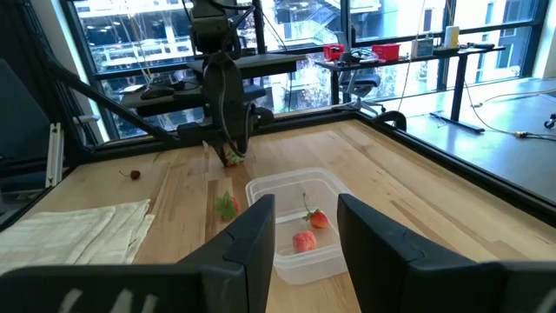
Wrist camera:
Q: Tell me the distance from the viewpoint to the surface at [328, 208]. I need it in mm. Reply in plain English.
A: From where the picture was taken, the surface at [328, 208] is about 425 mm away.
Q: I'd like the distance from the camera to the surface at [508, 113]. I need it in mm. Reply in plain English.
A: The surface at [508, 113] appears at a camera distance of 3050 mm.
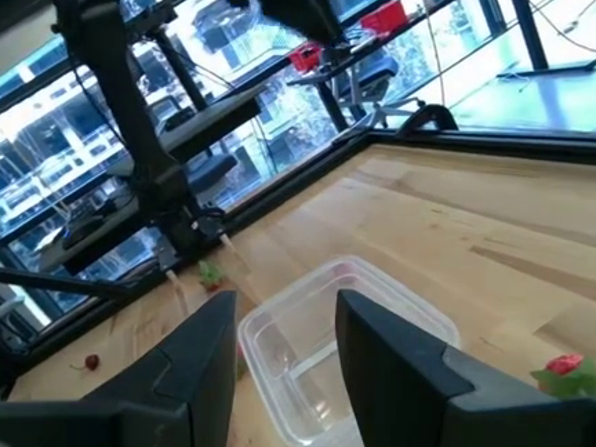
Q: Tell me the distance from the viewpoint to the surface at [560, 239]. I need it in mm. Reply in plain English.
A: From where the picture was taken, the surface at [560, 239] is about 382 mm away.
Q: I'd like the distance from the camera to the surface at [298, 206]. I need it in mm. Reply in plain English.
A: The surface at [298, 206] appears at a camera distance of 737 mm.
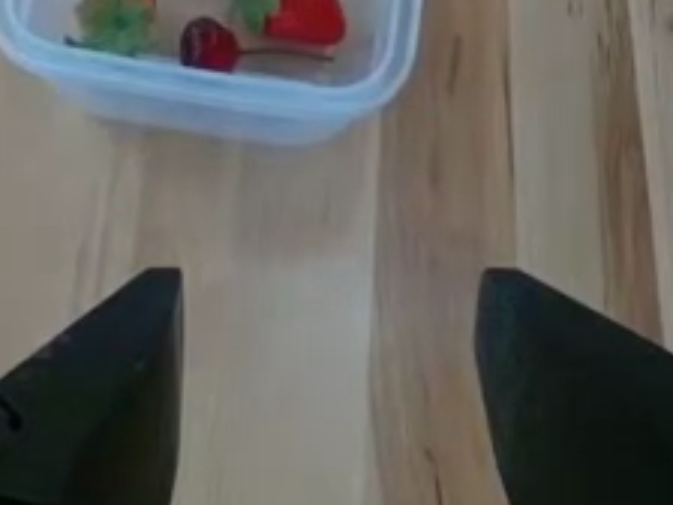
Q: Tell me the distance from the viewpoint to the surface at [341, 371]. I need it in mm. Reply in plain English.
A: From where the picture was taken, the surface at [341, 371] is about 281 mm away.
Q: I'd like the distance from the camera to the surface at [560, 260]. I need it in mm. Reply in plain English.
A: The surface at [560, 260] appears at a camera distance of 304 mm.
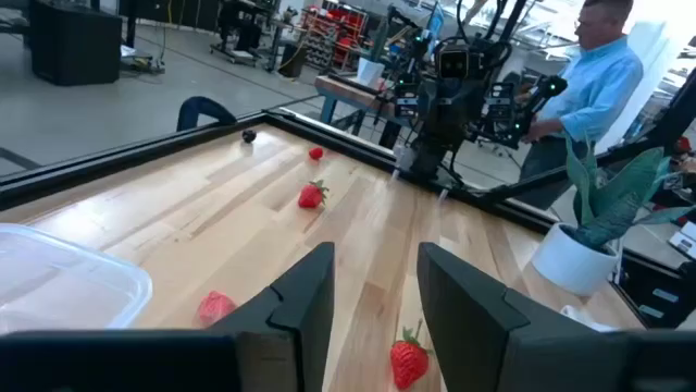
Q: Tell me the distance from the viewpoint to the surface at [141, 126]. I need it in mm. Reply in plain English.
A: From where the picture was taken, the surface at [141, 126] is about 2567 mm away.
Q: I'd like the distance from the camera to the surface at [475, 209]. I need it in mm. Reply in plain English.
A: The surface at [475, 209] appears at a camera distance of 705 mm.
